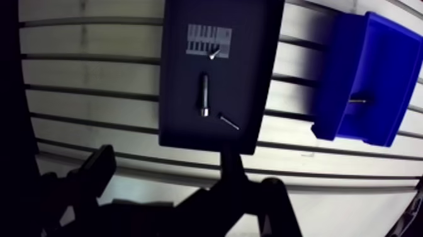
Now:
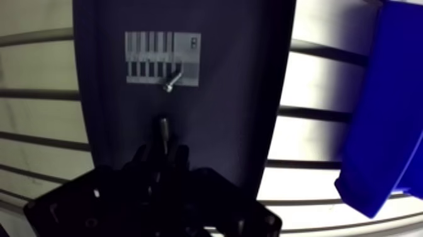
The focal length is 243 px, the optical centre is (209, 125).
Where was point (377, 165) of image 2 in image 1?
[333, 107]
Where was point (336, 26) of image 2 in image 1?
[307, 28]
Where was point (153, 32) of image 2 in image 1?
[205, 26]
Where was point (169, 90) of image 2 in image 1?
[211, 58]
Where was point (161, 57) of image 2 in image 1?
[208, 40]
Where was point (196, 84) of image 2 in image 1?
[227, 56]
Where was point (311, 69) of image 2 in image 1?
[292, 52]
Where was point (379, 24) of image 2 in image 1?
[334, 27]
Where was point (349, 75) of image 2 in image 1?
[316, 57]
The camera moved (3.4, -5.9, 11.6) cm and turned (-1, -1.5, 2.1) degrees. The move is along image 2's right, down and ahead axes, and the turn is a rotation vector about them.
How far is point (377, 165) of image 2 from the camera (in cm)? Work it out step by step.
In image 1: (333, 107)
Lens distortion: too large to triangulate
Depth ≈ 13.7 cm
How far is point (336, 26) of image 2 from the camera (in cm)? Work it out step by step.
In image 1: (307, 28)
Lens distortion: too large to triangulate
Depth ≈ 14.3 cm
